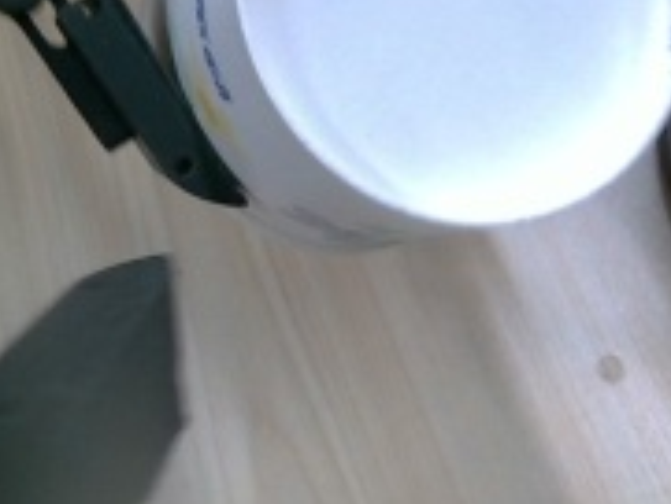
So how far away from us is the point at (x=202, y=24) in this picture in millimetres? 98 mm
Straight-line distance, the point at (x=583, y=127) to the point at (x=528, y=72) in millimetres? 9 mm
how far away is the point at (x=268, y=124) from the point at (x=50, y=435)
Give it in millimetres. 42 mm
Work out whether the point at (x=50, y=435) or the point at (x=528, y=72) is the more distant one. The point at (x=528, y=72)
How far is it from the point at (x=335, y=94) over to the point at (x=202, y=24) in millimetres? 23 mm
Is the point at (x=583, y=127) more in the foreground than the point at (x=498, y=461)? Yes
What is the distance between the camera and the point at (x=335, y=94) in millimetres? 86 mm
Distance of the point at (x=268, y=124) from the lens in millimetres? 89 mm
